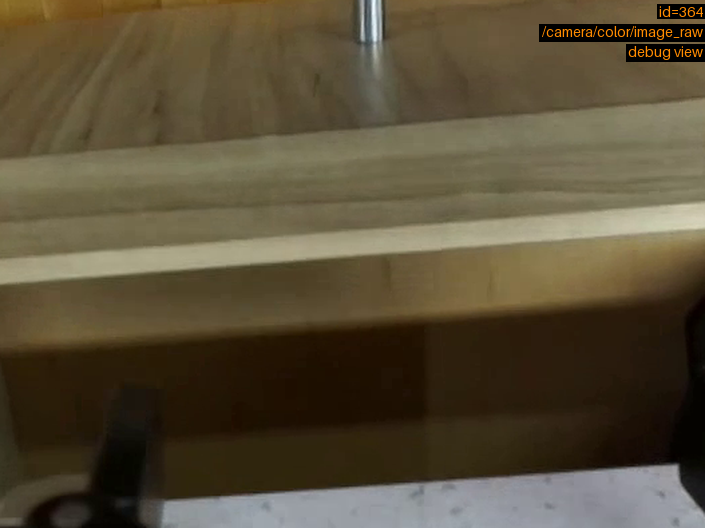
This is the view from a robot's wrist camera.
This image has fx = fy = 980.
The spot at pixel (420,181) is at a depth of 0.183 meters.
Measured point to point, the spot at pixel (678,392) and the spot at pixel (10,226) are 0.236 meters apart.
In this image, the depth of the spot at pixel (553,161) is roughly 0.184 meters.
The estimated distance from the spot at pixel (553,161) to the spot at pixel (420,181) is 0.024 meters.
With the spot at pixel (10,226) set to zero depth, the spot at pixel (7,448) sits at 0.126 meters.
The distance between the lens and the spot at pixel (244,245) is 0.185 meters.
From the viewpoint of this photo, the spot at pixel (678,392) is 0.333 meters away.
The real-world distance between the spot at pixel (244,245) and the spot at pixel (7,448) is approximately 0.162 meters.
